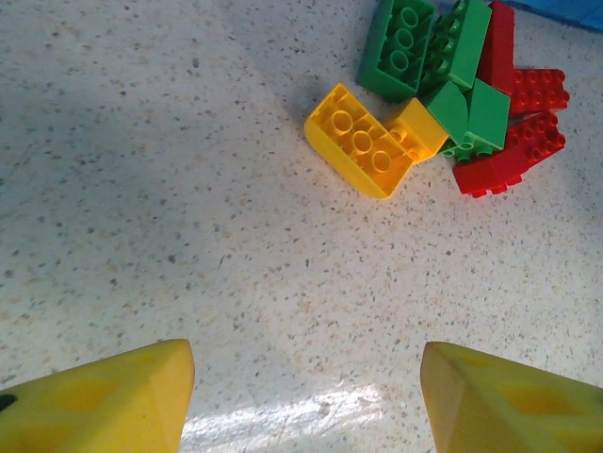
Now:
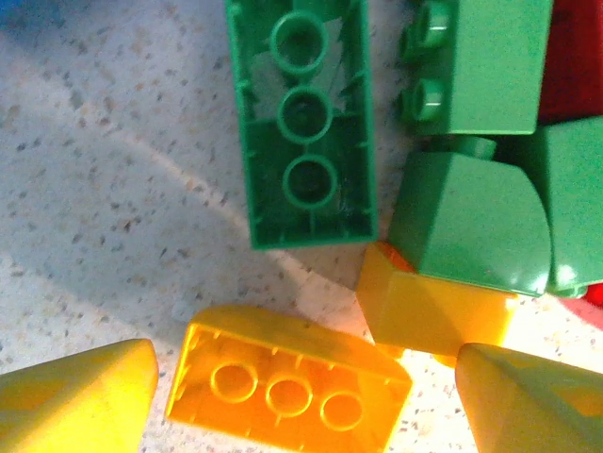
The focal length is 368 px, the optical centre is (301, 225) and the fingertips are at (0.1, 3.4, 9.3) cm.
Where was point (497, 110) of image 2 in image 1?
[464, 70]
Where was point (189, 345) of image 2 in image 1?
[333, 92]
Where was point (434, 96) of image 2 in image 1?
[446, 62]
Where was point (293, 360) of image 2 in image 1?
[367, 127]
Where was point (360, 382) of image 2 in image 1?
[391, 150]
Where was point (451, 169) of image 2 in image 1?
[445, 86]
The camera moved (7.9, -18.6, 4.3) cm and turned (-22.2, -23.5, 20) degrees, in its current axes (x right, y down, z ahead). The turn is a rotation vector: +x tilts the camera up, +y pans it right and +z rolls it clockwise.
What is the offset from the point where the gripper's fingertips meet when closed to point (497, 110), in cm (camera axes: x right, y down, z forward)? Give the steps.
Match in image 1: (464, 70)
Lens distortion: small
With the camera's turn undone = (464, 70) rotated by (22.2, 23.5, -20) degrees = (670, -407)
Parallax in y = -407 - 110 = -517 px
Pixels from centre = -407 - 225 = -632 px
Depth = (focal length · move down - pixels from centre · move ahead) / parallax = (368 · (-18.6) - (-632) · 4.3) / (-517) = (-6844.8 - (-2717.6)) / (-517) = -4127.2 / (-517) = 8.0 cm
Right of the camera = (x - centre x) · depth / focal length = (497 - 301) · 8.0 / 368 = 4.3 cm
Down from the camera = (y - centre y) · depth / focal length = (110 - 225) · 8.0 / 368 = -2.5 cm
From the fingertips = (right, down, depth) - fingertips = (4.3, -2.5, 8.0) - (0.1, 3.4, 9.3) = (4.2, -5.9, -1.3) cm
Is that point where the fingertips would close? no
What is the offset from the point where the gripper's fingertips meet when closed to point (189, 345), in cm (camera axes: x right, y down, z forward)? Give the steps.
Match in image 1: (333, 92)
Lens distortion: small
With the camera's turn undone = (333, 92) rotated by (22.2, 23.5, -20) degrees = (430, -175)
Parallax in y = -175 - 345 = -520 px
Pixels from centre = -175 - 225 = -400 px
Depth = (focal length · move down - pixels from centre · move ahead) / parallax = (368 · (-18.6) - (-400) · 4.3) / (-520) = (-6844.8 - (-1720)) / (-520) = -5124.8 / (-520) = 9.9 cm
Right of the camera = (x - centre x) · depth / focal length = (189 - 301) · 9.9 / 368 = -3.0 cm
Down from the camera = (y - centre y) · depth / focal length = (345 - 225) · 9.9 / 368 = 3.2 cm
From the fingertips = (right, down, depth) - fingertips = (-3.0, 3.2, 9.9) - (0.1, 3.4, 9.3) = (-3.1, -0.2, 0.6) cm
Is that point where the fingertips would close? maybe
